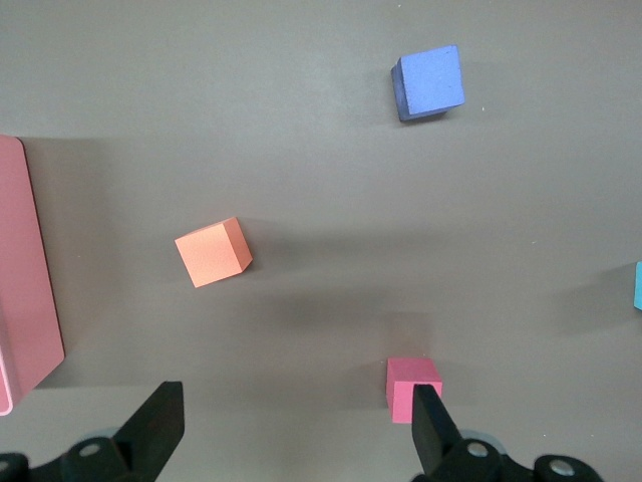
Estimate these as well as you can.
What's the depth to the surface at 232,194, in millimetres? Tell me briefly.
Looking through the camera, the surface at 232,194 is about 483 millimetres away.
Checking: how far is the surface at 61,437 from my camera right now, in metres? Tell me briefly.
The surface at 61,437 appears at a camera distance of 0.563 metres.
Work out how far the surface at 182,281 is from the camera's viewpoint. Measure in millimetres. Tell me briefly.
The range from the camera to the surface at 182,281 is 508 millimetres.
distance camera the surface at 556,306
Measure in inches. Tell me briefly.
Seen from the camera, the surface at 556,306 lies at a depth of 20.1 inches.
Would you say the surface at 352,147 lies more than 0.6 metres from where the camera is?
no
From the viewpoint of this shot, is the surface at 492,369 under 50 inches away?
yes
